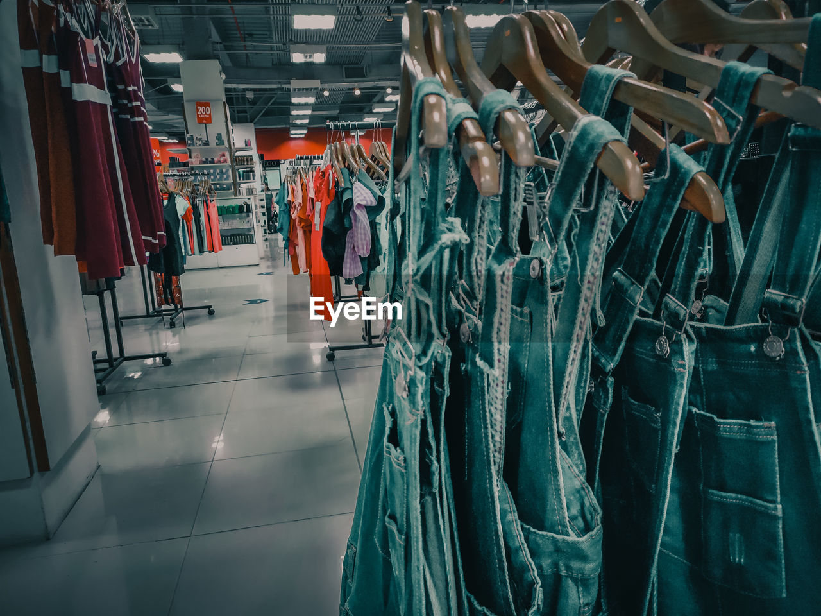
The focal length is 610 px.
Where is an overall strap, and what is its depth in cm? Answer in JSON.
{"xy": [587, 226], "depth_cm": 59.3}
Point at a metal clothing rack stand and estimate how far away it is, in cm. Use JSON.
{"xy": [110, 357], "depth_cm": 246.7}
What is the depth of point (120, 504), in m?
1.557
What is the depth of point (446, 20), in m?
0.681
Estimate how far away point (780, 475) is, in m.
0.591
